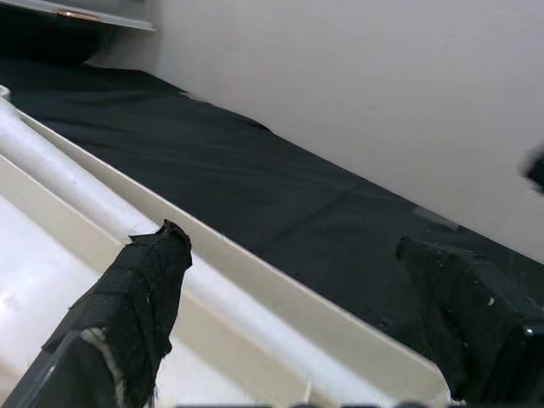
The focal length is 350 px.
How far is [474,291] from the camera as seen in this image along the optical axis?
0.231ft

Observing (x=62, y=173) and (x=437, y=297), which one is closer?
(x=437, y=297)

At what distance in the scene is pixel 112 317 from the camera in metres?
0.061

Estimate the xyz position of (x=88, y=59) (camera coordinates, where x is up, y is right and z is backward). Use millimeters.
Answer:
(326, -419, -763)

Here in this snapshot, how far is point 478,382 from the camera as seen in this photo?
0.068 meters

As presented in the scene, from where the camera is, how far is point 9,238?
200mm

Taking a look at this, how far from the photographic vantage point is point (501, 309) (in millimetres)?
64

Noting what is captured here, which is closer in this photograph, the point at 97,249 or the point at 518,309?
the point at 518,309

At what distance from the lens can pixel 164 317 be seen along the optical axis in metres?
0.082

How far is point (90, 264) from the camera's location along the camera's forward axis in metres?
0.201

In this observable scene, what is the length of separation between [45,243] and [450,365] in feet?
0.717

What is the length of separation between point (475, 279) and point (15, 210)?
255mm

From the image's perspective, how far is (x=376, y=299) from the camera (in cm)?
28.8

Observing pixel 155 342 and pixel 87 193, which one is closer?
pixel 155 342

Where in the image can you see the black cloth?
[281,195]

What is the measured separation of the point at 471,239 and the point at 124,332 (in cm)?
49.7

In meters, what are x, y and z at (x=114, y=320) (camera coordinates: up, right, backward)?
(-0.020, -0.029, -0.061)
